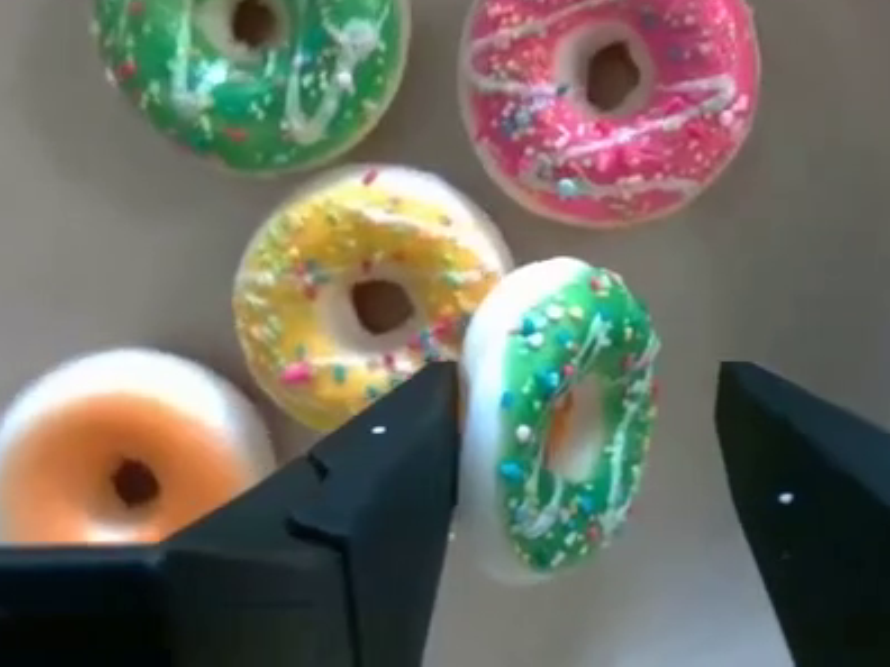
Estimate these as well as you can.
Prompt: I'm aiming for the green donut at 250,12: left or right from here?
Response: left

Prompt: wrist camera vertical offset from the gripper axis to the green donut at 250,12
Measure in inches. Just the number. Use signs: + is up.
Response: +2.1

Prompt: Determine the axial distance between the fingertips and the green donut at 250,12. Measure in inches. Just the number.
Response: 1.1

